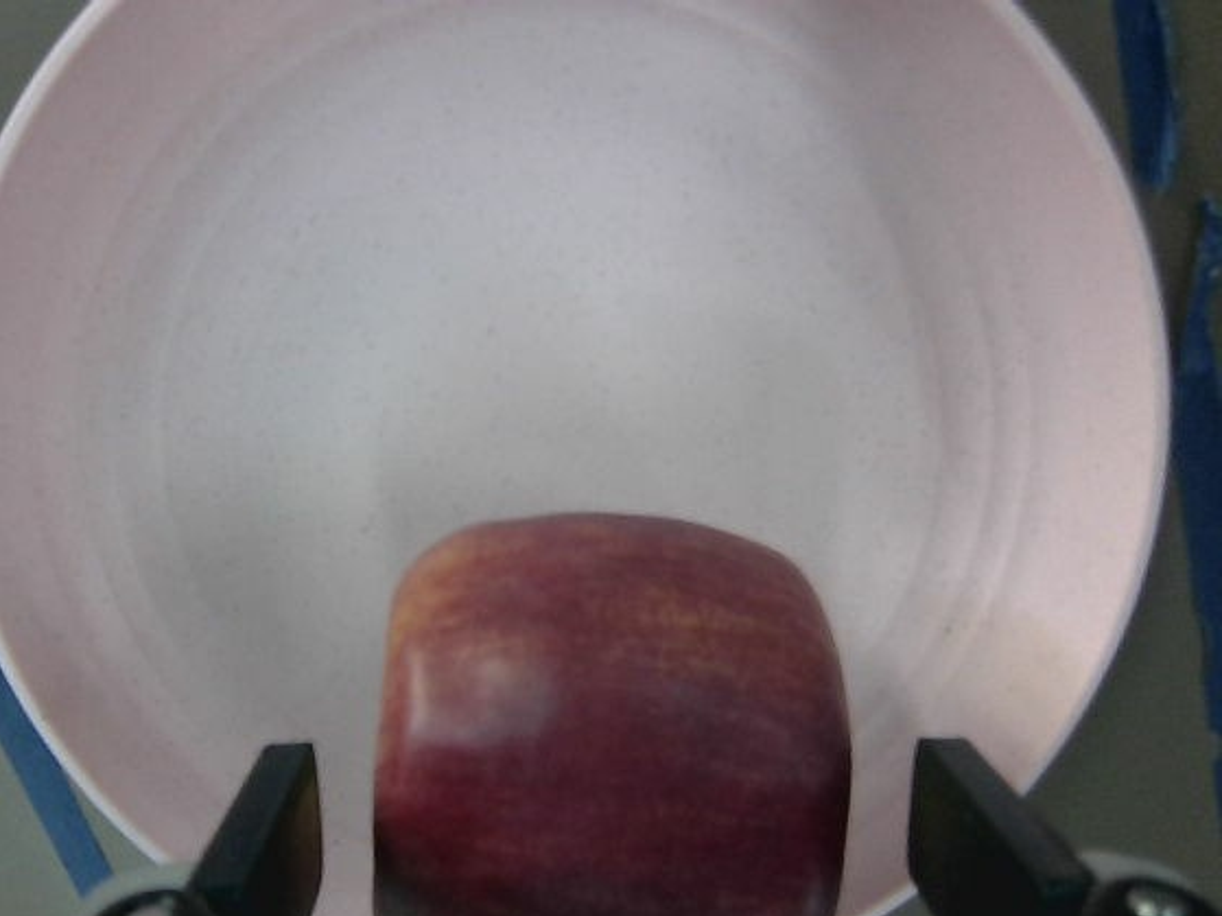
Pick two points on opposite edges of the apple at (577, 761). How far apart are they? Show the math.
True span ≈ 6.2 cm
Edge pixels: (378, 744), (848, 785)
Span in pixels = √((848 − 378)² + (785 − 744)²) = 472 px
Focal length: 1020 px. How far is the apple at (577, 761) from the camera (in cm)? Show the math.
Distance = focal length × true span / span in pixels = 1020 × 6.2 / 472 = 13.4 cm
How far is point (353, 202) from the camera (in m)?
0.17
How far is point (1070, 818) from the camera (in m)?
0.21
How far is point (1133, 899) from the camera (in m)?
0.10
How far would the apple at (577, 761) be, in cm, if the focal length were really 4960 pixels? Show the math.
Distance = focal length × true span / span in pixels = 4960 × 6.2 / 472 = 65.2 cm
